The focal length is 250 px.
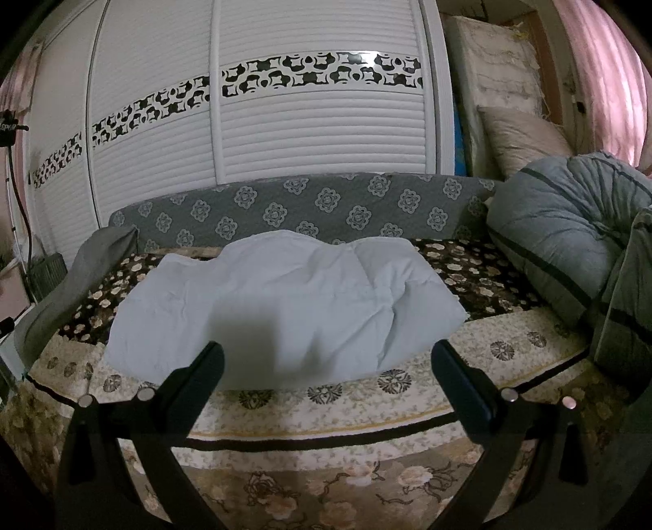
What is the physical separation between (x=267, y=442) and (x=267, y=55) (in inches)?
50.56

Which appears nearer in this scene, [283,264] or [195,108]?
[283,264]

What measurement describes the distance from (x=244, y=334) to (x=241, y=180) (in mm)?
907

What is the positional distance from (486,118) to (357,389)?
1335 millimetres

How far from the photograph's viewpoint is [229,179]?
40.15 inches

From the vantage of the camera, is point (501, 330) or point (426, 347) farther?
point (501, 330)

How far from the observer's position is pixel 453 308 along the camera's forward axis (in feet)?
1.008

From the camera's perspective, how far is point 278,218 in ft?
2.707

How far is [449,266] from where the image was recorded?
631mm

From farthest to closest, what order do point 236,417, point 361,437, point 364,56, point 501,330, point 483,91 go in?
point 483,91 → point 364,56 → point 501,330 → point 236,417 → point 361,437

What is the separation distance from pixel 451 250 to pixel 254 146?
87.8 centimetres

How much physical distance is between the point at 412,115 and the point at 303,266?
95.4 centimetres

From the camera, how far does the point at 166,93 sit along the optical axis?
32.83 inches

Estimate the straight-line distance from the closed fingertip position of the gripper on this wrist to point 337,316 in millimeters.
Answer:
199

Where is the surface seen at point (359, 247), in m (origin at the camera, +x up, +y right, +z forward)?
(0.037, 0.054, 0.435)

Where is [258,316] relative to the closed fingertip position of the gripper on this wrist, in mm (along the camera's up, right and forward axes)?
(-25, -89, 183)

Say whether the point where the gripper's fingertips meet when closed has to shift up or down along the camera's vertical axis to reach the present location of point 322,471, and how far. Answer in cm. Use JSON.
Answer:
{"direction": "down", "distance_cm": 19.3}

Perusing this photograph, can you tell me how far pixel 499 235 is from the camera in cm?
57.9

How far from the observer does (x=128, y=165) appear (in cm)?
96.9

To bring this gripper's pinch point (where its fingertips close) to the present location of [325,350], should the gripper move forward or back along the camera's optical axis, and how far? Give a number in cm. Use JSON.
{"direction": "forward", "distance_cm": 18.6}

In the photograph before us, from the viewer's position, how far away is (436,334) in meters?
0.308

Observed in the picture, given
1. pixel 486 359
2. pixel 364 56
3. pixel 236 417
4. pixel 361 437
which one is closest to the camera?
pixel 361 437

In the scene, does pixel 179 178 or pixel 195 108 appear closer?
pixel 195 108

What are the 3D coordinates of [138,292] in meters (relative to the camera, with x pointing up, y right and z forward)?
(-0.043, -0.349, 0.369)

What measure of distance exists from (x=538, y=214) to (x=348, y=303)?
524 millimetres

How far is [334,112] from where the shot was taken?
0.920 m

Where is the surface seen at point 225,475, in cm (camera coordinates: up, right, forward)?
(-24.6, -12.2, 20.7)
